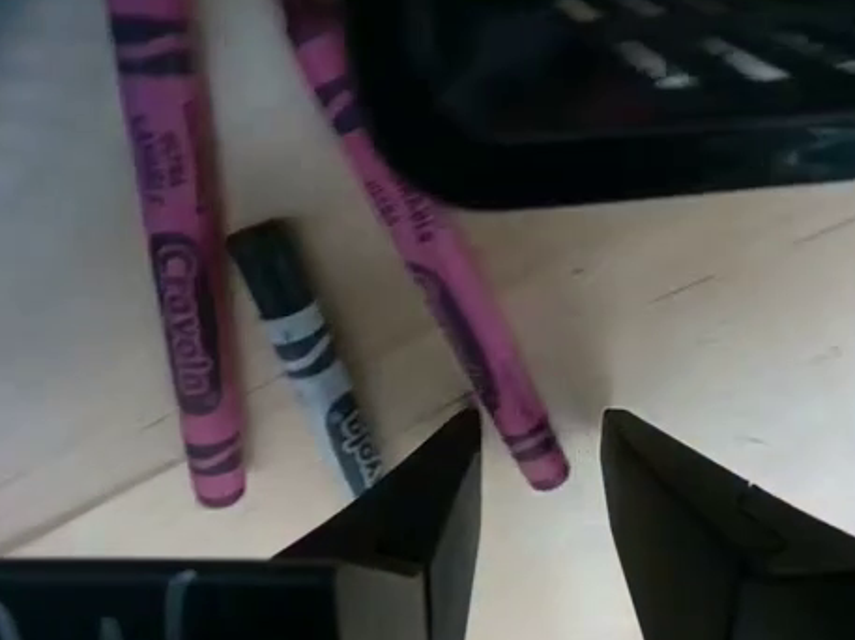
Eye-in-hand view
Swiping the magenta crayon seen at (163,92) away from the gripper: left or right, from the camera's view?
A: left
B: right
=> A: left
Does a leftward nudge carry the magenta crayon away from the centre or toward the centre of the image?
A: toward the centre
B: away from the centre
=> B: away from the centre
